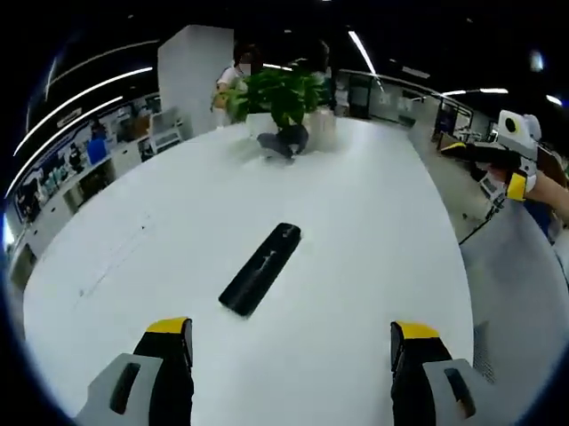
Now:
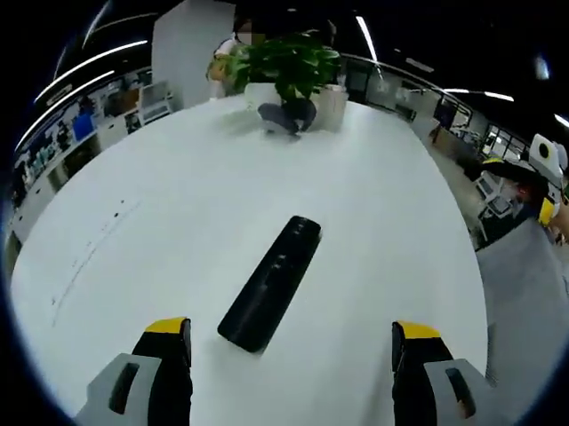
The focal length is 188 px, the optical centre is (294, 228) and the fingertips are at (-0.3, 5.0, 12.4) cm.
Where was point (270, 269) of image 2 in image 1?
[259, 263]
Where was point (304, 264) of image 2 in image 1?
[285, 258]
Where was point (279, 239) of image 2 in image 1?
[267, 241]
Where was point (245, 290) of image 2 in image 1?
[235, 281]
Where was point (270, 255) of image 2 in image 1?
[261, 253]
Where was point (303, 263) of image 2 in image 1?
[284, 257]
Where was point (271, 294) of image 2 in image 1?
[258, 280]
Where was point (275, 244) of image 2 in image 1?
[263, 245]
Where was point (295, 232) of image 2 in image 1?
[283, 235]
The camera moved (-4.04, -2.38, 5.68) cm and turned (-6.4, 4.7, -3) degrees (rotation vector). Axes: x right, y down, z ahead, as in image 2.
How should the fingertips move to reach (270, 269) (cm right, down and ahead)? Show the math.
Same point in image 1: (259, 263)
Lens distortion: small
With the camera's turn undone = (259, 263) rotated by (6.4, -4.7, 3) degrees = (242, 240)
Parallax in y = 240 - 269 = -29 px
Pixels from centre = 240 - 228 = 12 px
Depth = (focal length * move down - pixels from centre * move ahead) / parallax = (188 * (-2.38) - 12 * 5.68) / (-29) = (-447.44 - 68.16) / (-29) = -515.6 / (-29) = 17.8 cm
Right of the camera = (x - centre x) * depth / focal length = (270 - 294) * 17.8 / 188 = -2.3 cm
Down from the camera = (y - centre y) * depth / focal length = (269 - 228) * 17.8 / 188 = 3.9 cm
Offset = (right, down, depth) - fingertips = (-2.3, 3.9, 17.8) - (-0.3, 5.0, 12.4) = (-2.0, -1.1, 5.4) cm
If I closed now, would that point be between the fingertips? no
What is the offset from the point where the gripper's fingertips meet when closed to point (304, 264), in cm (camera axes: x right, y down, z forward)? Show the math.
Same point in image 1: (285, 258)
Lens distortion: small
With the camera's turn undone = (285, 258) rotated by (6.4, -4.7, 3) degrees = (269, 236)
Parallax in x = 269 - 304 = -35 px
Pixels from centre = 269 - 294 = -25 px
Depth = (focal length * move right - pixels from centre * move ahead) / parallax = (188 * (-4.04) - (-25) * 5.68) / (-35) = (-759.52 - (-142)) / (-35) = -617.52 / (-35) = 17.6 cm
Right of the camera = (x - centre x) * depth / focal length = (304 - 294) * 17.6 / 188 = 0.9 cm
Down from the camera = (y - centre y) * depth / focal length = (264 - 228) * 17.6 / 188 = 3.4 cm
Offset = (right, down, depth) - fingertips = (0.9, 3.4, 17.6) - (-0.3, 5.0, 12.4) = (1.2, -1.6, 5.2) cm
If I closed now, would that point be between the fingertips? no
